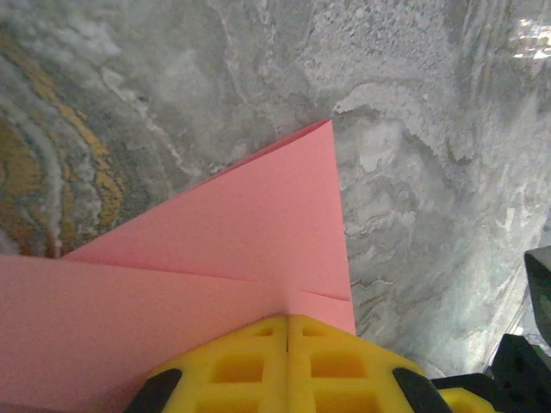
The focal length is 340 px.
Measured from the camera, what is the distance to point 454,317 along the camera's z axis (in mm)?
229

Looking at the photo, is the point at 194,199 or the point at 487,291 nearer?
the point at 194,199

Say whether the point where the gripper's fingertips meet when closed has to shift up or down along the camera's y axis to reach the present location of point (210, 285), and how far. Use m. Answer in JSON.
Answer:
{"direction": "up", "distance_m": 0.019}

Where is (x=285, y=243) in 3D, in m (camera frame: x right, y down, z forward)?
(0.001, 0.009, 0.084)

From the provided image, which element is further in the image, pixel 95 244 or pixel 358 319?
pixel 358 319

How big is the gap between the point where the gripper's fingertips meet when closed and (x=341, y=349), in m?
0.026

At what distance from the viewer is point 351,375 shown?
7.1 centimetres

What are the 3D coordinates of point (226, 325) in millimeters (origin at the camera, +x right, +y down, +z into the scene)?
(-12, 26, 75)

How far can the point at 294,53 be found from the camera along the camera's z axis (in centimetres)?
7.2

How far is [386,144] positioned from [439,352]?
18.2 centimetres

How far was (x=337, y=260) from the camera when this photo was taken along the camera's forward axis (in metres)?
0.104

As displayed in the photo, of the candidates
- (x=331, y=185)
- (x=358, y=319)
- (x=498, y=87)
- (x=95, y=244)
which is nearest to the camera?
(x=95, y=244)

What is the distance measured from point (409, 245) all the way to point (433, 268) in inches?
1.63

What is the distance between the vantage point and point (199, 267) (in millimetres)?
66

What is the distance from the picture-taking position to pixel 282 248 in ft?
0.274

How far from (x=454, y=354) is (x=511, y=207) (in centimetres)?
12.6

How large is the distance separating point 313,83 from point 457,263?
0.170 m

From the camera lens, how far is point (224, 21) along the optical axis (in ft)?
0.194

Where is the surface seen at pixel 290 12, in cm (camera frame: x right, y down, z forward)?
(0.2, -4.0, 6.9)

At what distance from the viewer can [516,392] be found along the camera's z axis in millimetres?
137

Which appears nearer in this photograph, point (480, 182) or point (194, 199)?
point (194, 199)

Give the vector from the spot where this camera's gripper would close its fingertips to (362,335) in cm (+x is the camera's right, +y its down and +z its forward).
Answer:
(3.1, 1.5, 3.9)

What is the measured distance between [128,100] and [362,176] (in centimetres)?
7.2

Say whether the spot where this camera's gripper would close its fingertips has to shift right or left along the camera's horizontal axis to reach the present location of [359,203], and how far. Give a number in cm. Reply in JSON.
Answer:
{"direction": "right", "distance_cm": 2.4}

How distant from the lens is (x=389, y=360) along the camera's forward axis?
65mm

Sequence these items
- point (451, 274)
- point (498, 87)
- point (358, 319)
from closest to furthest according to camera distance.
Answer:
point (358, 319) < point (498, 87) < point (451, 274)

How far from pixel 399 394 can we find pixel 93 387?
0.051 meters
